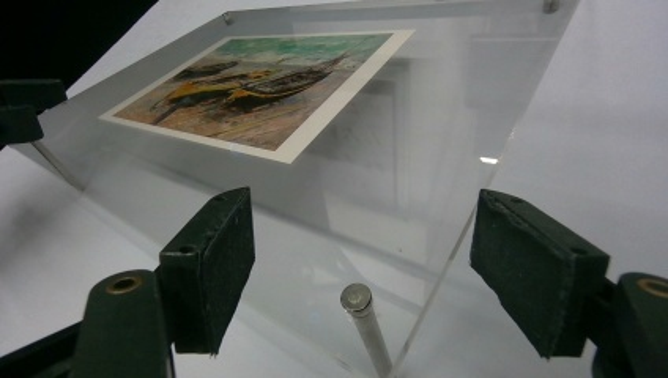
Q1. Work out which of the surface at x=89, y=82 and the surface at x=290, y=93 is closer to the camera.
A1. The surface at x=290, y=93.

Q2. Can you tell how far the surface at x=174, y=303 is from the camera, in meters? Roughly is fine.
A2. 0.07 meters.

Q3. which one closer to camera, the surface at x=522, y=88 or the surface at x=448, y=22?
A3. The surface at x=522, y=88.

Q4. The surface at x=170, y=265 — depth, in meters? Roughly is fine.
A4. 0.06 meters.

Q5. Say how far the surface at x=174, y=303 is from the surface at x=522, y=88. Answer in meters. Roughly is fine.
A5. 0.19 meters.

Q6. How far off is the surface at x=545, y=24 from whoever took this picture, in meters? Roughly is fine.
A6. 0.20 meters.

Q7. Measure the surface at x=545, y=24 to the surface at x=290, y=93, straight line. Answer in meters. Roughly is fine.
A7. 0.15 meters.

